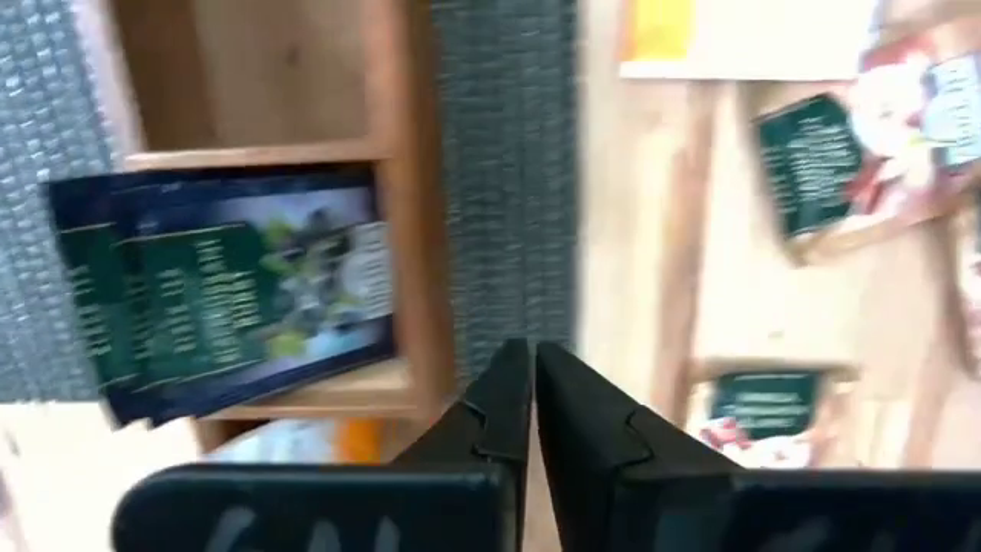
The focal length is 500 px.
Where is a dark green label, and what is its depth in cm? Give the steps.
Location: (813, 151)
Endpoints: (793, 104), (833, 223)
Size in the image = sqrt((833 - 793)^2 + (223 - 104)^2) = 126 px
Physical size: about 4.3 cm
Depth = focal length * physical size / size in the image = 500 * 4.3 / 126 = 17.1 cm
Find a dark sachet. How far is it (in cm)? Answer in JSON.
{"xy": [264, 244], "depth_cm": 13.6}
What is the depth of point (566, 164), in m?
0.17
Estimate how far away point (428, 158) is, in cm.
14.5
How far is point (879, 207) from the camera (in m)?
0.17
